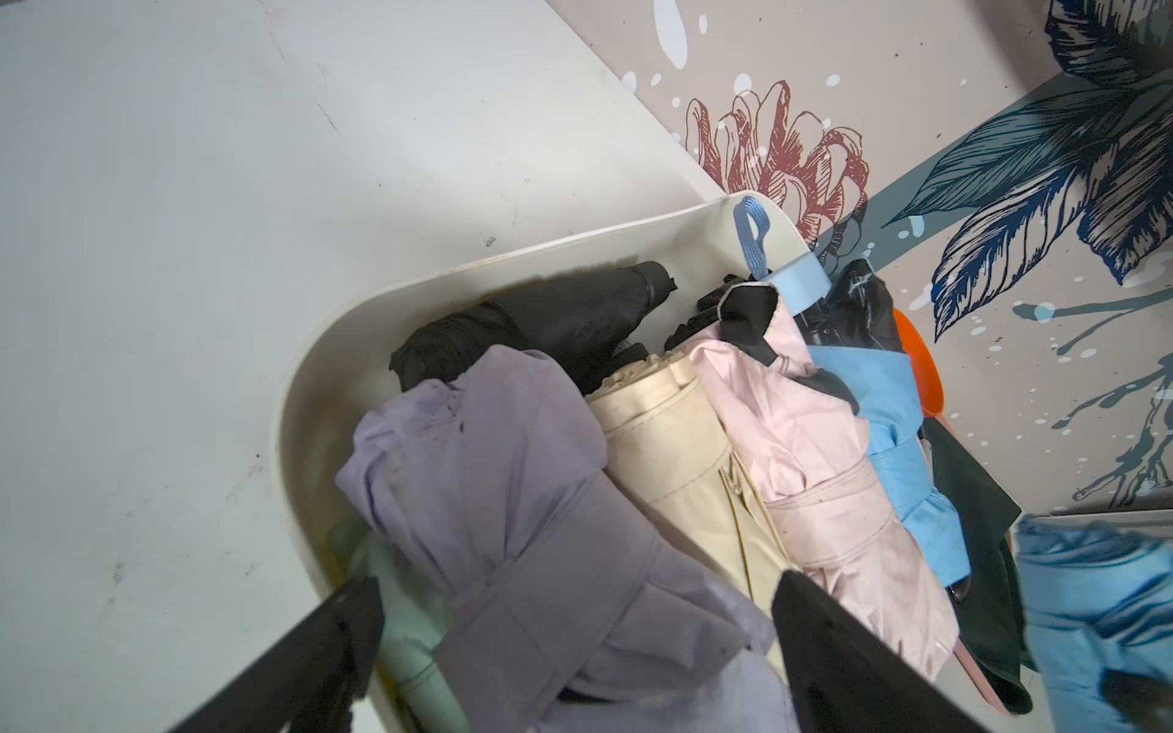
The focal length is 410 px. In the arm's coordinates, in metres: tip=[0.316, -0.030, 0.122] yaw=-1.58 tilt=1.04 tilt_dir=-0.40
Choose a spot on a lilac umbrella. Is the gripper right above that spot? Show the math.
Lilac umbrella: pixel (507, 508)
Spot straight below the gripper: (545, 589)
Error right in the picture ≈ -0.012 m
Error up in the picture ≈ 0.018 m
Picture right, in the arm's axes = (cos(yaw), sin(yaw)) = (cos(-1.58), sin(-1.58)) = (-0.009, -1.000)
Picture up, in the arm's axes = (-sin(yaw), cos(yaw)) = (1.000, -0.009)
Move = error right × picture right + error up × picture up = -0.012 × (-0.009, -1.000) + 0.018 × (1.000, -0.009) = (0.018, 0.012) m
New position = tip + move = (0.316, -0.030) + (0.018, 0.012) = (0.334, -0.018) m
Distance to move = √(0.018² + 0.012²) = 0.022 m
Lined up (within 0.02 m)? 0.022 ≥ 0.02, so no
